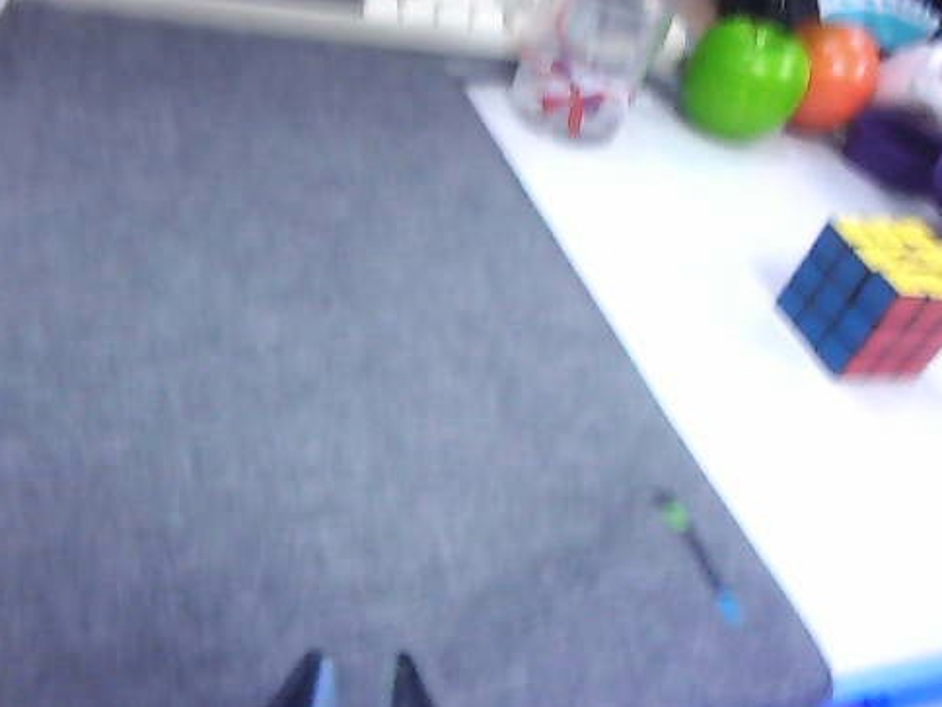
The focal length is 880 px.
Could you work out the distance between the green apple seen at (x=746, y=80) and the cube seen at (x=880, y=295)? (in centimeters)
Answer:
Just about 21.5 cm.
